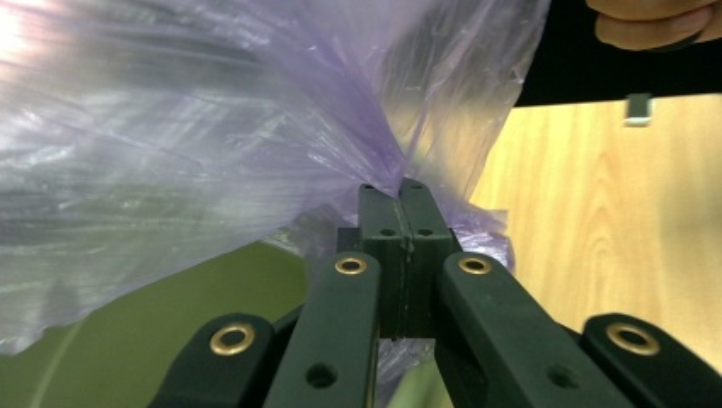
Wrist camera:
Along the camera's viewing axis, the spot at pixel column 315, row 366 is 2.1 inches out.
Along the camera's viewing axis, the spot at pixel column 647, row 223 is 12.3 inches out.
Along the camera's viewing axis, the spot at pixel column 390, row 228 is 3.6 inches out.
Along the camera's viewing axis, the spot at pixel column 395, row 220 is 3.8 inches out.
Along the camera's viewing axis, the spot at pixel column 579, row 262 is 12.2 inches out.
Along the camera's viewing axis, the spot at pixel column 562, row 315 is 11.2 inches out.
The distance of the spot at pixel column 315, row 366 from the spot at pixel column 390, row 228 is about 1.8 inches.
